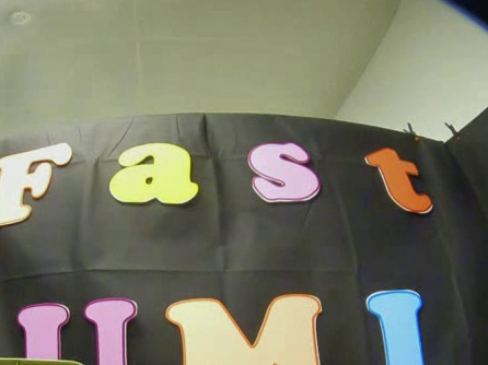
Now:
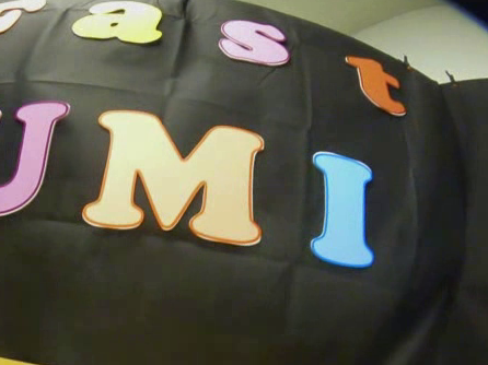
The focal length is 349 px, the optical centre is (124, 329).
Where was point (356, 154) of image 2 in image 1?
[403, 282]
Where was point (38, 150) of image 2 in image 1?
[116, 355]
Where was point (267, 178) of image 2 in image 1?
[330, 342]
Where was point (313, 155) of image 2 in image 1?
[366, 300]
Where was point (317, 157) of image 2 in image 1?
[370, 301]
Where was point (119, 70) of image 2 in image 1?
[170, 245]
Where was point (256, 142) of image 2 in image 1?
[314, 305]
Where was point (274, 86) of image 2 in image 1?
[315, 228]
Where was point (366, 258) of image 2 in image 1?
out of view
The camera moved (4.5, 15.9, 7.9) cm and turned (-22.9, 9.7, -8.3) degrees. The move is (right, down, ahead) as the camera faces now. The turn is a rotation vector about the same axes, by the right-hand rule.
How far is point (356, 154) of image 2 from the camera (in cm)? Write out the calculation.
In image 1: (403, 282)
Lens distortion: too large to triangulate
Depth ≈ 56.0 cm
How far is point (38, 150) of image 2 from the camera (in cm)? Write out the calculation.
In image 1: (116, 355)
Lens distortion: too large to triangulate
Depth ≈ 61.3 cm
